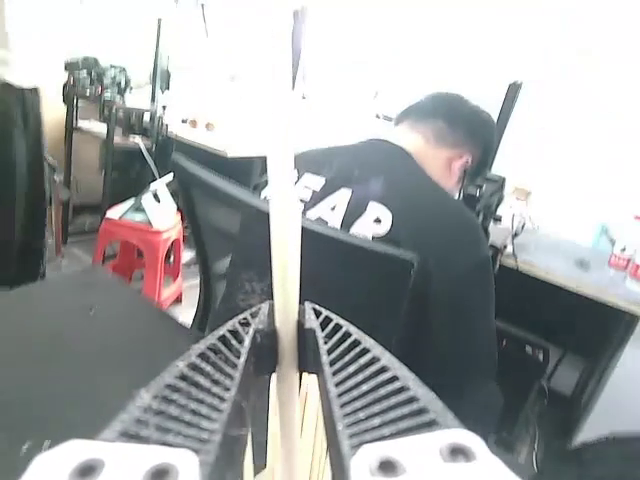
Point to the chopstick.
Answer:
[285, 200]

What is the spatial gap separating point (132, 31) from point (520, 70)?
209.2cm

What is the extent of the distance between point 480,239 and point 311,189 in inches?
11.51

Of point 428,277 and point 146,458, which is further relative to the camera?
point 428,277

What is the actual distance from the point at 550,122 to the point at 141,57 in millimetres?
2204

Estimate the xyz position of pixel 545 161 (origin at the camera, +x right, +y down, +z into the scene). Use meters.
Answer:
(0.957, -0.300, 1.889)

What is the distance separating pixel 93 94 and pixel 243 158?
758 millimetres

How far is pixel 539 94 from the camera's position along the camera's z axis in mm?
1882

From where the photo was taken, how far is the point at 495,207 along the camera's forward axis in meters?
1.26

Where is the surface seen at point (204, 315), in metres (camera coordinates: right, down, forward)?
(-0.227, 0.169, 0.941)

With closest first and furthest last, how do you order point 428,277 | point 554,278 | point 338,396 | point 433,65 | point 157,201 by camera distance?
point 338,396 < point 428,277 < point 554,278 < point 157,201 < point 433,65

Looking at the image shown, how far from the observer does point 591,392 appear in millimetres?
1667

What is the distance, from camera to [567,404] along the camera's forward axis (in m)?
1.74

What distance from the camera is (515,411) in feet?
5.78

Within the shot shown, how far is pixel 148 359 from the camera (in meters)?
0.60

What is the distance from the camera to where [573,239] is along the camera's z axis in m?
1.89

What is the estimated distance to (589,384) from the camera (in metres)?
1.67

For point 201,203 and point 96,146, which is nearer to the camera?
point 201,203
